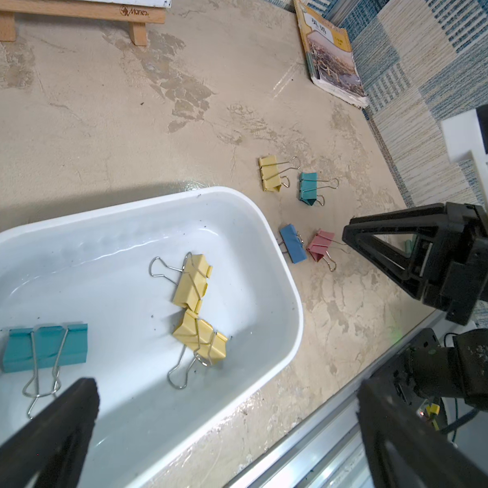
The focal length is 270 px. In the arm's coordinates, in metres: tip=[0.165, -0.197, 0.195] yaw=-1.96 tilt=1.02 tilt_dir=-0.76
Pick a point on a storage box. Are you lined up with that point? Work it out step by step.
Storage box: pixel (106, 227)
Where the gripper would land, going straight down: (128, 383)
Error right in the picture ≈ -0.042 m
Error up in the picture ≈ 0.102 m
Picture right, in the arm's axes = (cos(yaw), sin(yaw)) = (cos(-1.96), sin(-1.96)) = (-0.379, -0.925)
Picture up, in the arm's axes = (-sin(yaw), cos(yaw)) = (0.925, -0.379)
Move = error right * picture right + error up * picture up = -0.042 * (-0.379, -0.925) + 0.102 * (0.925, -0.379) = (0.110, 0.000) m
Target = tip + move = (0.165, -0.197) + (0.110, 0.000) = (0.275, -0.197) m
Distance to move = sqrt(0.110^2 + 0.000^2) = 0.110 m
Lined up (within 0.02 m)? 0.110 >= 0.02, so no
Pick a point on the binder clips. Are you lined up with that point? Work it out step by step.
Binder clips: pixel (191, 282)
Where the gripper would land, going straight down: (128, 383)
Error right in the picture ≈ 0.045 m
Error up in the picture ≈ 0.083 m
Picture right, in the arm's axes = (cos(yaw), sin(yaw)) = (cos(-1.96), sin(-1.96)) = (-0.379, -0.925)
Picture up, in the arm's axes = (-sin(yaw), cos(yaw)) = (0.925, -0.379)
Move = error right * picture right + error up * picture up = 0.045 * (-0.379, -0.925) + 0.083 * (0.925, -0.379) = (0.060, -0.073) m
Target = tip + move = (0.165, -0.197) + (0.060, -0.073) = (0.225, -0.270) m
Distance to move = sqrt(0.060^2 + (-0.073)^2) = 0.094 m
Lined up (within 0.02 m)? 0.094 >= 0.02, so no
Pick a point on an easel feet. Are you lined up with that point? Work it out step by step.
Easel feet: pixel (3, 25)
Where the gripper would land, going straight down: (128, 383)
Error right in the picture ≈ -0.170 m
Error up in the picture ≈ 0.303 m
Picture right, in the arm's axes = (cos(yaw), sin(yaw)) = (cos(-1.96), sin(-1.96)) = (-0.379, -0.925)
Picture up, in the arm's axes = (-sin(yaw), cos(yaw)) = (0.925, -0.379)
Move = error right * picture right + error up * picture up = -0.170 * (-0.379, -0.925) + 0.303 * (0.925, -0.379) = (0.345, 0.042) m
Target = tip + move = (0.165, -0.197) + (0.345, 0.042) = (0.510, -0.155) m
Distance to move = sqrt(0.345^2 + 0.042^2) = 0.348 m
Lined up (within 0.02 m)? 0.348 >= 0.02, so no
